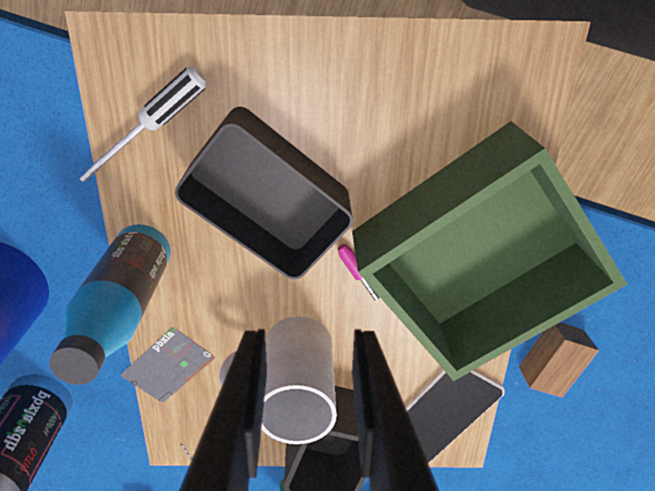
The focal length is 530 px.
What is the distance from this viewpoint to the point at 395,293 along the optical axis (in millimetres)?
429

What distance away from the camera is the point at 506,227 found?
46.1 centimetres

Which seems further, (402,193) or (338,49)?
(402,193)

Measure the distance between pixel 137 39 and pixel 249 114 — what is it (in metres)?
0.10

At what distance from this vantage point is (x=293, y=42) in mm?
388

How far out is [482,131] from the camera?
0.42 meters

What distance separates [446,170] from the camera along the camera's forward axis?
430 mm

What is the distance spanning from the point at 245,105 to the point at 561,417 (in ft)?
1.52

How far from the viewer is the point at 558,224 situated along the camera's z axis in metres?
0.46

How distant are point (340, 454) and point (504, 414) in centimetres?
18.3

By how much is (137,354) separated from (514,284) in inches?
14.37

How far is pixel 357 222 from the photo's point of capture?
18.06 inches

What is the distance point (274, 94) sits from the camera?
0.41 meters

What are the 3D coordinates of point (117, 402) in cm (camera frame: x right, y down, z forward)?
(-22.0, 16.4, 55.1)

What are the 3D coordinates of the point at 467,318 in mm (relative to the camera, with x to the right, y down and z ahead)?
(128, 67, 489)

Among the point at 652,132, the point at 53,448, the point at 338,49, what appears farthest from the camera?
the point at 652,132

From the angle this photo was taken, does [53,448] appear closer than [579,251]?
No

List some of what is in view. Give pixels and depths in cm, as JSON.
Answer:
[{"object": "screwdriver", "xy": [158, 110], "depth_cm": 39.0}, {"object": "bin", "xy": [266, 194], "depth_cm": 44.1}, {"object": "card", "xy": [168, 365], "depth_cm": 52.7}, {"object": "plug", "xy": [350, 265], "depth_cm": 46.4}, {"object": "bottle", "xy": [110, 303], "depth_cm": 35.8}, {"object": "mug", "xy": [297, 367], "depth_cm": 44.0}]
